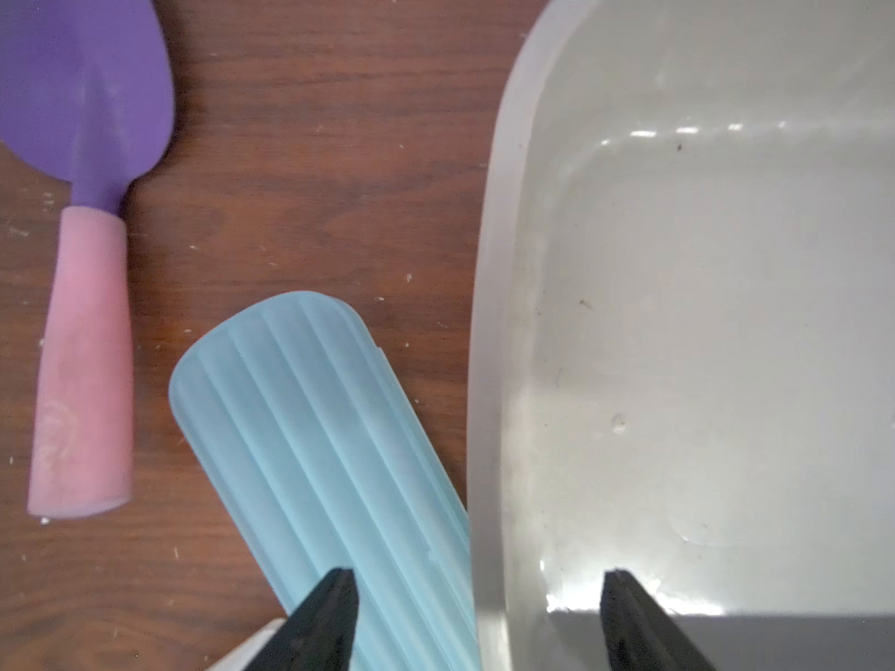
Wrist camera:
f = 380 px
Current distance from fingertips to the pink handle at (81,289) (centimetres)?

16.5 centimeters

How far should you strafe to line up with the blue case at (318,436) (centimetres)?

left by 6.1 centimeters

what is distance of the blue case to the camera
Answer in centimetres.

14.4 centimeters

